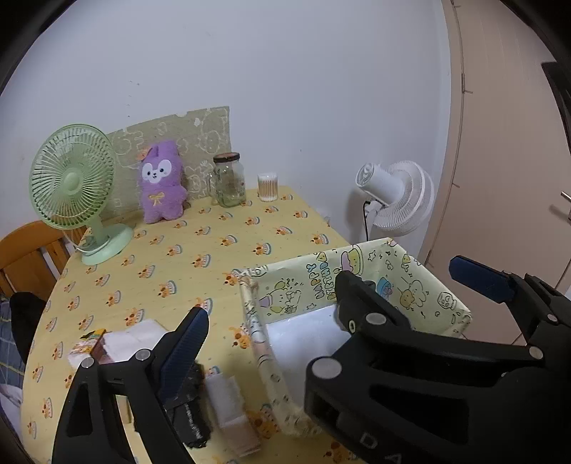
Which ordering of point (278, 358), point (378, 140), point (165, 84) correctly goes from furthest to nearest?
point (378, 140)
point (165, 84)
point (278, 358)

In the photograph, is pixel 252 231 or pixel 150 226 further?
pixel 150 226

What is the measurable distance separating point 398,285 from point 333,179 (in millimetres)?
616

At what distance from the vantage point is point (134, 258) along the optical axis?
39.4 cm

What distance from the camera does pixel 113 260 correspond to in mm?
389

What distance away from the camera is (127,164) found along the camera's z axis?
490 mm

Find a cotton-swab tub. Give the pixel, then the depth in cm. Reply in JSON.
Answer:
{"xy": [267, 186], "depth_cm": 58.5}

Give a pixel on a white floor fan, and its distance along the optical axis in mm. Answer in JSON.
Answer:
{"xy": [396, 199], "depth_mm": 669}

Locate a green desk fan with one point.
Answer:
(75,178)

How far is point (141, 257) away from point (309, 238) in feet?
1.192

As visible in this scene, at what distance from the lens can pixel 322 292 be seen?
260 mm

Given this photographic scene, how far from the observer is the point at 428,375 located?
48mm

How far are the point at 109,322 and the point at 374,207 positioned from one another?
2.598ft

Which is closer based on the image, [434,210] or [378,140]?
[378,140]

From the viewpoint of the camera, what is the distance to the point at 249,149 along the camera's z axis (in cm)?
61.9

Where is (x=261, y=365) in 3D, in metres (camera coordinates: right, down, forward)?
(-0.018, 0.080, 0.137)

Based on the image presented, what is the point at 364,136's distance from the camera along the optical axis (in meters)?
0.720

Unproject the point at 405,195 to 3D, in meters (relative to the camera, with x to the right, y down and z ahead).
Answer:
(0.391, -0.182, 0.645)

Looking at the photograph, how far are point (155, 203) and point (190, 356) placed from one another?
534 millimetres

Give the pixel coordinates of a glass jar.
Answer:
[228,180]

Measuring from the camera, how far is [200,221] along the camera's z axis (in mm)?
519

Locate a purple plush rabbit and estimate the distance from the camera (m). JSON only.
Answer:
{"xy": [161, 181], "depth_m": 0.483}
